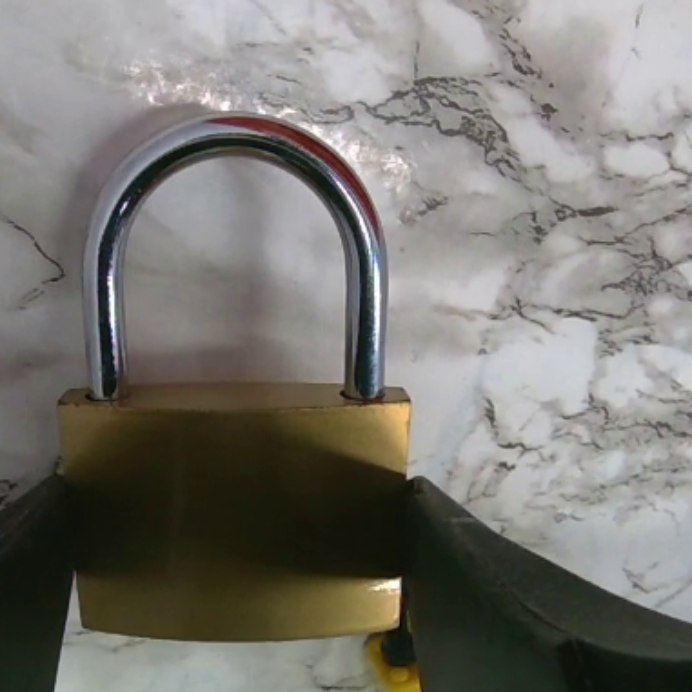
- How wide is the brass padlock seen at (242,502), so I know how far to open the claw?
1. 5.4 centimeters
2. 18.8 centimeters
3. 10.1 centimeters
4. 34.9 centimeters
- 1
